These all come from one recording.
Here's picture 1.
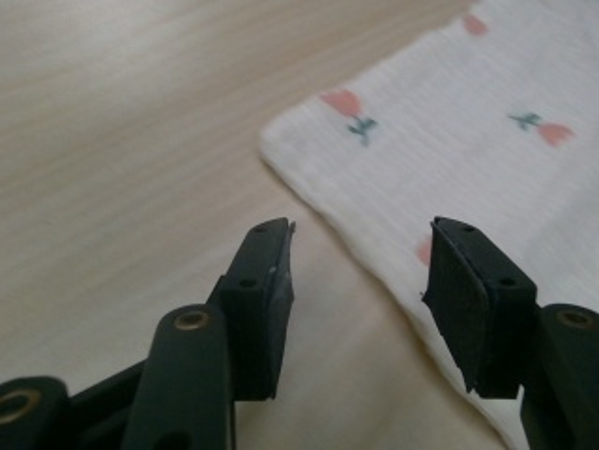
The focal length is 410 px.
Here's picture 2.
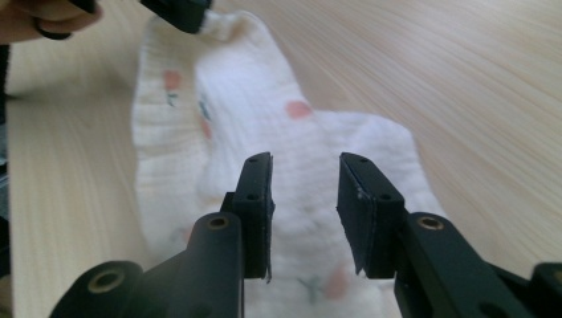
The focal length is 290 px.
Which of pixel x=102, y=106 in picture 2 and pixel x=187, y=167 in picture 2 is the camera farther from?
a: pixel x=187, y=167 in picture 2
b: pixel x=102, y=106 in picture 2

b

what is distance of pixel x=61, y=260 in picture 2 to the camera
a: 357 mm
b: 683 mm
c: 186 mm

c

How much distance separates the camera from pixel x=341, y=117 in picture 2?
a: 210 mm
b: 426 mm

a

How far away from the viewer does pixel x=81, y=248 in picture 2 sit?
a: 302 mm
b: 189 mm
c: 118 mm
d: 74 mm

b

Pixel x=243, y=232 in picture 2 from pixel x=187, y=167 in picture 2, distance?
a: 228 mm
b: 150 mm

b

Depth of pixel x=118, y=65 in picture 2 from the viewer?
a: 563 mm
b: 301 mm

b

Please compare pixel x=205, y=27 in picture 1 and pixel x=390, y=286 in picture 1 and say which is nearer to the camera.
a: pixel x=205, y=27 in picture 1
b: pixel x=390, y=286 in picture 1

b

